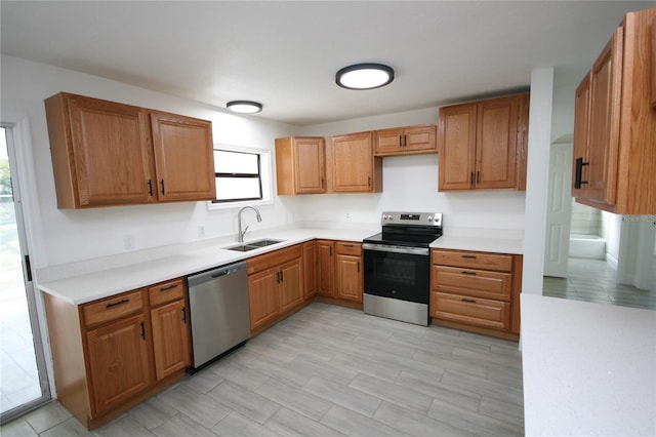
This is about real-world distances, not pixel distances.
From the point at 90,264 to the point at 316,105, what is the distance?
2.61m

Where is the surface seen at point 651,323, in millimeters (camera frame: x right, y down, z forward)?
(1399, 454, 1308)

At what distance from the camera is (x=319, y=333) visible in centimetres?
315

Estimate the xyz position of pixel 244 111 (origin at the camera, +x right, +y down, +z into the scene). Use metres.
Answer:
(-0.92, -1.18, 3.34)

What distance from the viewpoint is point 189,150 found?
8.81ft

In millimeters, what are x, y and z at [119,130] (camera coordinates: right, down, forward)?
(-1542, -648, 2234)

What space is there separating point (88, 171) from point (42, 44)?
0.79 meters

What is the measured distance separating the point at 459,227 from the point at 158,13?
3.40 m

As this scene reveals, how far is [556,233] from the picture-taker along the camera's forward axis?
4.59 m

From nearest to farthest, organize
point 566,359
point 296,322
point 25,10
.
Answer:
point 566,359 → point 25,10 → point 296,322

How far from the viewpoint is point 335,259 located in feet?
12.4

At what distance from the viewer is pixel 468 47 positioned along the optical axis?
207 cm

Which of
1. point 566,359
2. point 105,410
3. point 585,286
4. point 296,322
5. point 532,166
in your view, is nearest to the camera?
point 566,359

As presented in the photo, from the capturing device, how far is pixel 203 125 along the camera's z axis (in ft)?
9.19

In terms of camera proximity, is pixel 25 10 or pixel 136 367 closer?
pixel 25 10

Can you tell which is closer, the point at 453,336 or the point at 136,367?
the point at 136,367

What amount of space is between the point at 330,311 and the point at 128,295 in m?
2.25

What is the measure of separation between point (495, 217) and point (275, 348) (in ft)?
9.00

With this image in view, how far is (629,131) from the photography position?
0.96 meters

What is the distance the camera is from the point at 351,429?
1.91 meters

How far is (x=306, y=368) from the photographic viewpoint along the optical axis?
8.40 feet

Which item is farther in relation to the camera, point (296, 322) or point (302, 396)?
point (296, 322)

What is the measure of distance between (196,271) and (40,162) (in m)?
1.30
